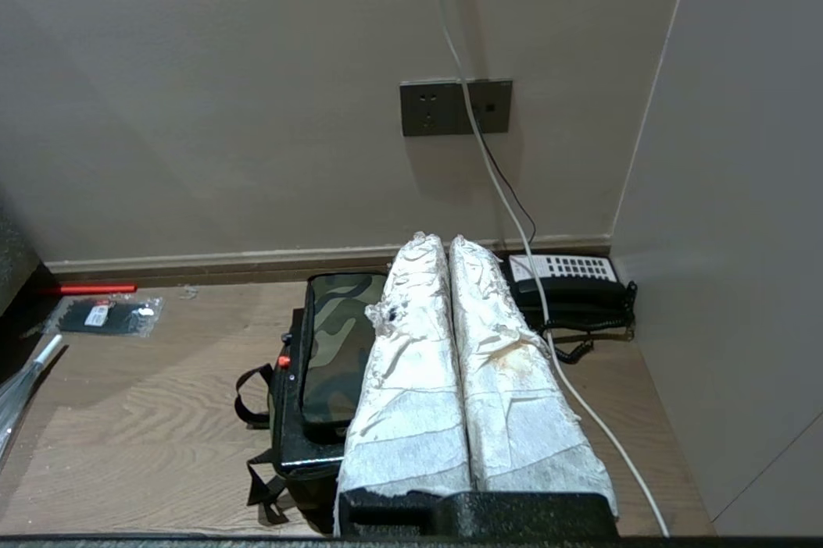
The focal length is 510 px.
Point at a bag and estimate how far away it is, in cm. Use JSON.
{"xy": [315, 375], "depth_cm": 68.4}
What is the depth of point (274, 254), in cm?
104.1
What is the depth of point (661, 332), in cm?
81.7
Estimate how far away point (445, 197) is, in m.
0.94
